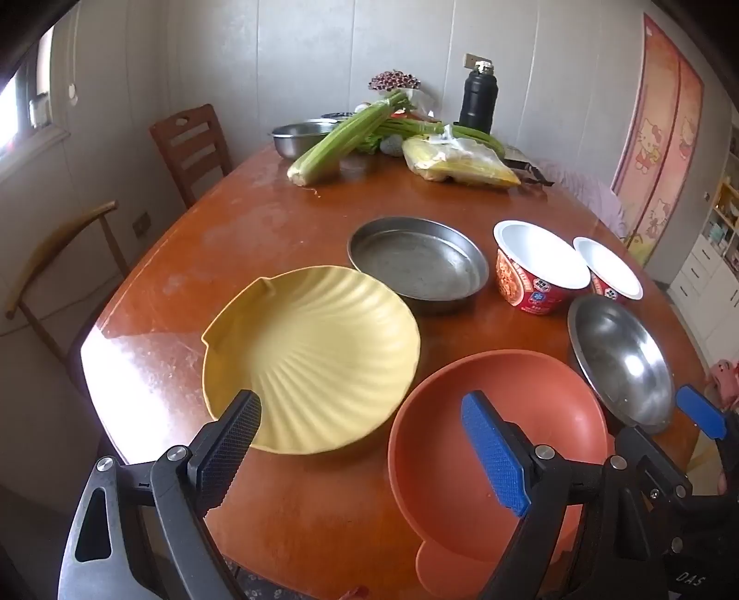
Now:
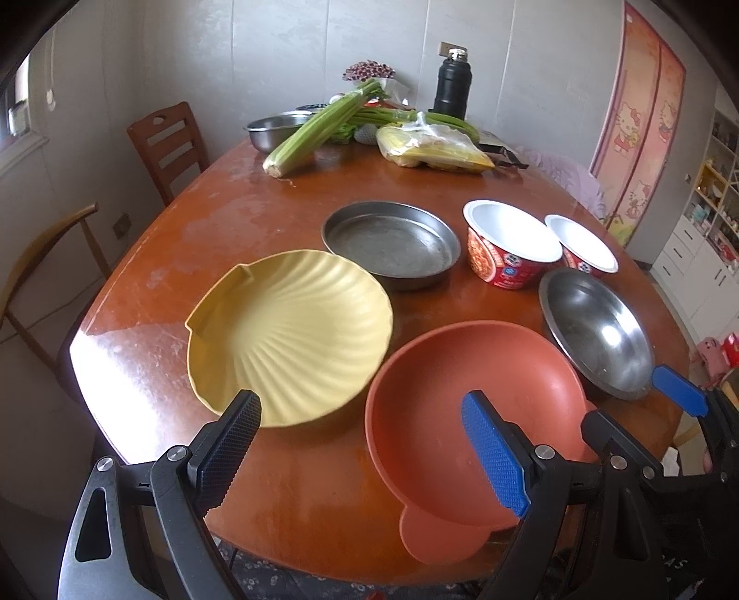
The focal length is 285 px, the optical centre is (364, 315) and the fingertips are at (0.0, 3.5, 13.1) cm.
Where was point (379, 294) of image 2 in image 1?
[406, 317]
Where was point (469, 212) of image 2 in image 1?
[499, 233]
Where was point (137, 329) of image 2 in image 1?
[151, 336]
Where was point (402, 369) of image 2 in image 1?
[428, 400]
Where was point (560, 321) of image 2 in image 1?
[586, 349]
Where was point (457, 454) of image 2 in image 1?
[477, 488]
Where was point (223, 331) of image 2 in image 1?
[241, 347]
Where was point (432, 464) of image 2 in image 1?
[451, 497]
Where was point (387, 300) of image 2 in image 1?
[414, 323]
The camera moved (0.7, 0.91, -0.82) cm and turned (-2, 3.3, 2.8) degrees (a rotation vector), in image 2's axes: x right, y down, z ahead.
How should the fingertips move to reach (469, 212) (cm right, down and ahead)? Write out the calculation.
Same point in image 1: (499, 233)
Lens distortion: too large to triangulate
Depth: about 25.3 cm
Right of the camera: about 10.3 cm
Down from the camera: about -10.2 cm
Offset = (right, down, depth) - fingertips = (10.3, -10.2, 25.3) - (0.0, 3.5, 13.1) = (10.3, -13.7, 12.2) cm
If I closed now, would that point be between the fingertips? no
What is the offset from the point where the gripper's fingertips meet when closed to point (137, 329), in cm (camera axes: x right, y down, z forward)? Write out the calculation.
Same point in image 1: (151, 336)
Lens distortion: too large to triangulate
Depth: about 20.2 cm
Right of the camera: about -21.0 cm
Down from the camera: about 1.3 cm
Offset = (right, down, depth) - fingertips = (-21.0, 1.3, 20.2) - (0.0, 3.5, 13.1) = (-21.0, -2.2, 7.1) cm
If I closed now, would that point be between the fingertips? no
